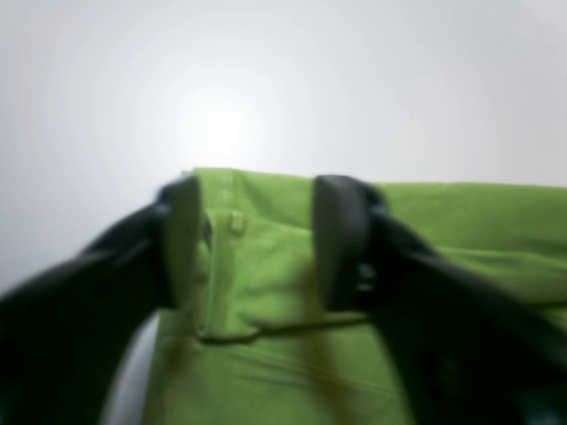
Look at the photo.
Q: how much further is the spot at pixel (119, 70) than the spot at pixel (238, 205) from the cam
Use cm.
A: 3.5
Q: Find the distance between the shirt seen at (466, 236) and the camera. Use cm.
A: 16.6
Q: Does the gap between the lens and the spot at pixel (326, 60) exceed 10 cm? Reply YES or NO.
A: YES
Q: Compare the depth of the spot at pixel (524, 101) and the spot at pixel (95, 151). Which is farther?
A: spot at pixel (524, 101)
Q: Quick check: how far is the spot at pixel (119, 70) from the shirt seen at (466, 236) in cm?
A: 21.3
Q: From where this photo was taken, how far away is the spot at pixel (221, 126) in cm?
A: 18.3
